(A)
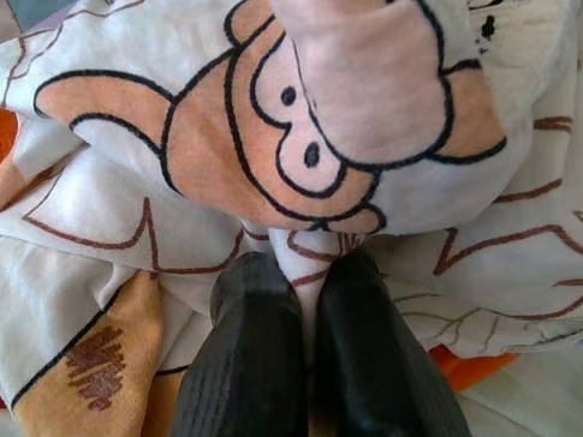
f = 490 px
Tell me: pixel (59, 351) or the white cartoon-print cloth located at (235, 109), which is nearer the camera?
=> the white cartoon-print cloth located at (235, 109)
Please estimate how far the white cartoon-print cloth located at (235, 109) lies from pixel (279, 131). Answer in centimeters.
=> 0.9 cm
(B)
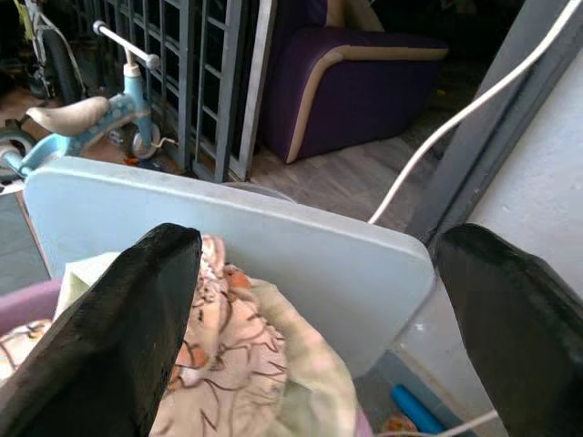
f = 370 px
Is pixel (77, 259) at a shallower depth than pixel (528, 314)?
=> no
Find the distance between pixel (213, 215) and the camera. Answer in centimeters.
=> 32.6 cm
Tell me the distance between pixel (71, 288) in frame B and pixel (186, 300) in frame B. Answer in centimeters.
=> 23.5 cm
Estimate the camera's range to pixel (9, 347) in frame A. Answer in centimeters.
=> 9.8 cm
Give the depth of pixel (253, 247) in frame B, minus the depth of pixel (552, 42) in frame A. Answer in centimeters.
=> 25.7 cm
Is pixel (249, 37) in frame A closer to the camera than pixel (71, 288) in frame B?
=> yes
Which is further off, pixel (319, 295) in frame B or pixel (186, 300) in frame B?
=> pixel (319, 295) in frame B
